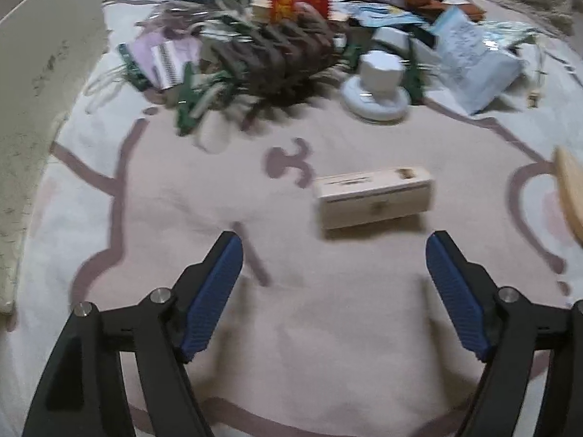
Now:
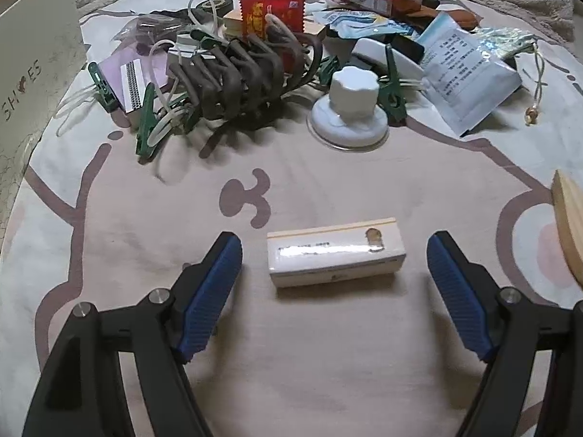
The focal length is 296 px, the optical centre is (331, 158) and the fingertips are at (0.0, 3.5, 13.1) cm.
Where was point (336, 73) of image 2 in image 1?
[363, 56]
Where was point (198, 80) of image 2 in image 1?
[242, 58]
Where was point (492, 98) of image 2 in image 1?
[498, 83]
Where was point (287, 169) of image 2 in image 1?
[326, 138]
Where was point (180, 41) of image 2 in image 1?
[209, 26]
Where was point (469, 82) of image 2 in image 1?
[478, 68]
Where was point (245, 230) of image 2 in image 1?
[291, 190]
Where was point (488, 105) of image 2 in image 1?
[495, 89]
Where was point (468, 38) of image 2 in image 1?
[477, 29]
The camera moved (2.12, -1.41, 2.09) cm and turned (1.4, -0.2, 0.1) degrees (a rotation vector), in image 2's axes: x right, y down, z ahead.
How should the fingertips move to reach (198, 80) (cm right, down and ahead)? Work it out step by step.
Same point in image 1: (242, 58)
Lens distortion: too large to triangulate
Depth ~ 15.3 cm
Right of the camera ~ -7.6 cm
Down from the camera ~ -4.5 cm
From the fingertips = (right, down, depth) - fingertips = (-7.6, -4.5, 15.3) - (0.0, 3.5, 13.1) = (-7.6, -8.0, 2.2) cm
Between the fingers? no
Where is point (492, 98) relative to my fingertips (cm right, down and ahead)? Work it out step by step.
Same point in image 1: (498, 83)
Lens distortion: too large to triangulate
Depth ~ 19.0 cm
Right of the camera ~ 11.7 cm
Down from the camera ~ -4.4 cm
From the fingertips = (right, down, depth) - fingertips = (11.7, -4.4, 19.0) - (0.0, 3.5, 13.1) = (11.7, -7.9, 5.9) cm
Between the fingers? no
